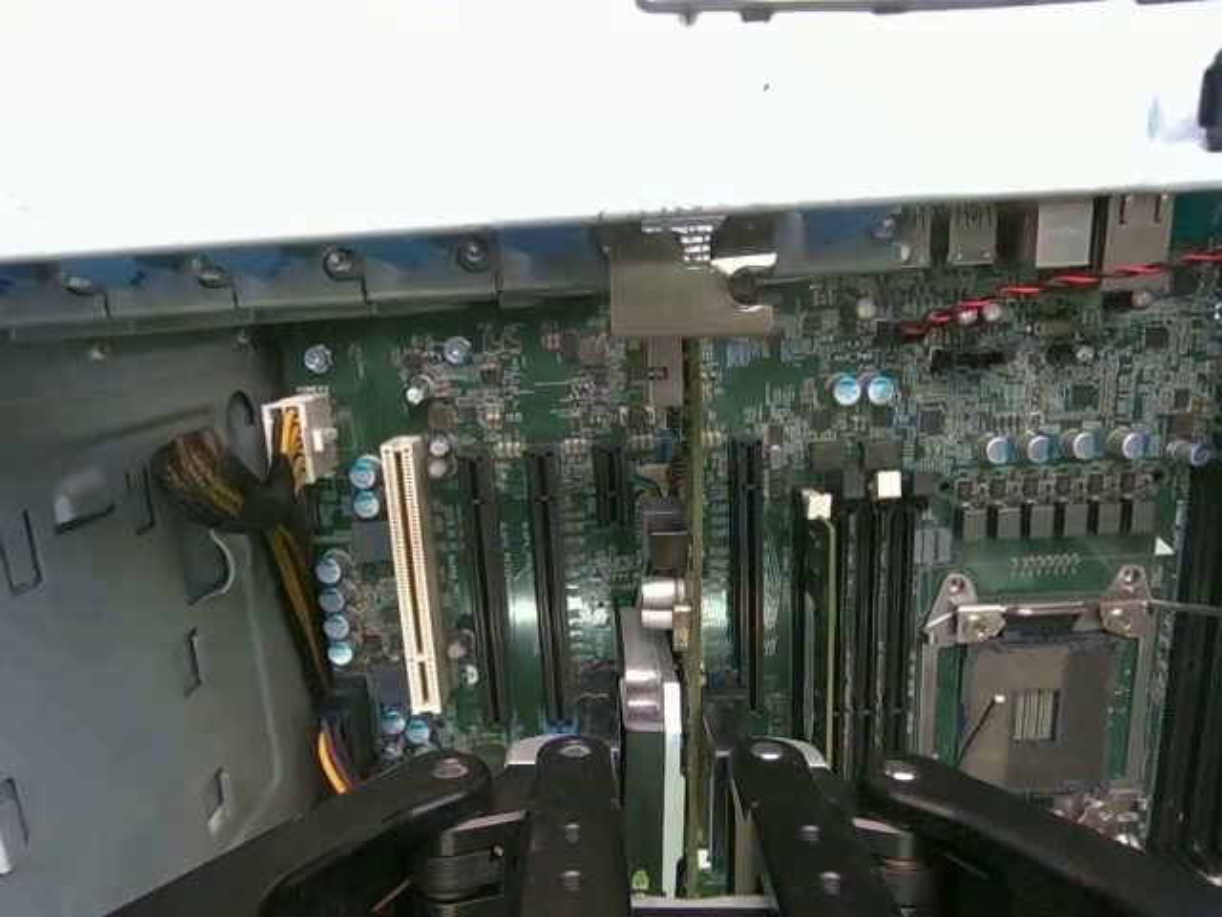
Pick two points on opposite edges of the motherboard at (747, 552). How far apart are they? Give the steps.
True size ≈ 27.3 cm
Edge pixels: (319, 594), (1189, 509)
Size in pixels = sqrt((1189 - 319)^2 + (594 - 509)^2) = 874 px
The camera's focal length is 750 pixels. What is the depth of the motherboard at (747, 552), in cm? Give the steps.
Distance = focal length * true size / size in pixels = 750 * 27.3 / 874 = 23.4 cm
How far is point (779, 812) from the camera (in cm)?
9.0
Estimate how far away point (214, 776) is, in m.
0.189
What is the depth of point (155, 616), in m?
0.170
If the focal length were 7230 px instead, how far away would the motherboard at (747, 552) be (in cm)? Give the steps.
Distance = focal length * true size / size in pixels = 7230 * 27.3 / 874 = 225.8 cm
